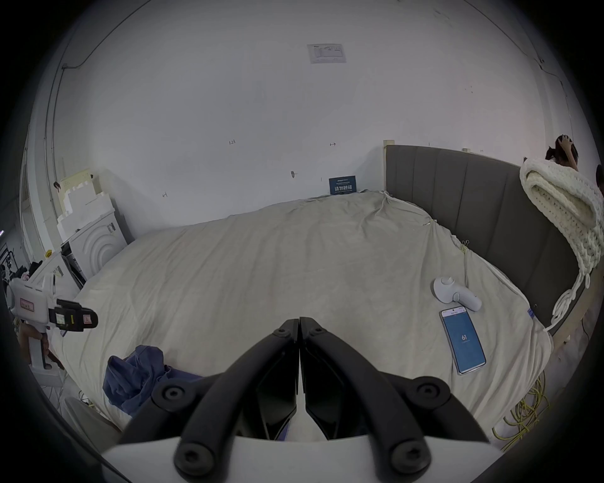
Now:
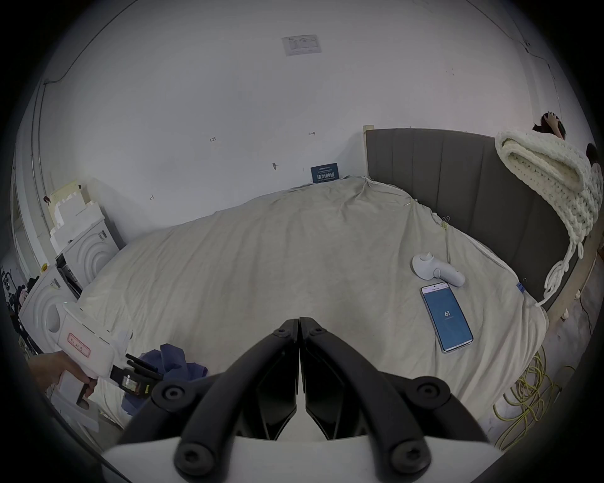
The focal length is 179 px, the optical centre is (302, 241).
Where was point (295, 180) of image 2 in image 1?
[313, 190]
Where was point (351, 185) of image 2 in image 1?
[369, 200]
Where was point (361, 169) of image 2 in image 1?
[379, 183]
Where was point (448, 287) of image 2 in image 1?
[466, 311]
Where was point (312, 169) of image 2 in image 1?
[330, 180]
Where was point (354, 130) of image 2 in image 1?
[374, 144]
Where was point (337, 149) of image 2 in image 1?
[356, 162]
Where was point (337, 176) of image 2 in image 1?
[354, 189]
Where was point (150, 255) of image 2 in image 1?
[160, 254]
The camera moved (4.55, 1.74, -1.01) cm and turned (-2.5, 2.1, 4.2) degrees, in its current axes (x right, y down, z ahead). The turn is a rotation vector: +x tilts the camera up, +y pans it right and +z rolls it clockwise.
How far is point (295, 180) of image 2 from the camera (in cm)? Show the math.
In image 1: (313, 190)
Lens distortion: small
With the camera's turn undone = (313, 190) rotated by (2.5, -2.1, -4.2) degrees = (302, 181)
Shift in x = 302 - 295 = 7 px, too small to triangulate
Estimated depth: about 112.7 cm
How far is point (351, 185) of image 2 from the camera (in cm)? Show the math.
In image 1: (369, 200)
Lens distortion: small
With the camera's turn undone = (369, 200) rotated by (2.5, -2.1, -4.2) degrees = (359, 188)
Shift in x = 359 - 351 = 8 px, too small to triangulate
Estimated depth: about 89.4 cm
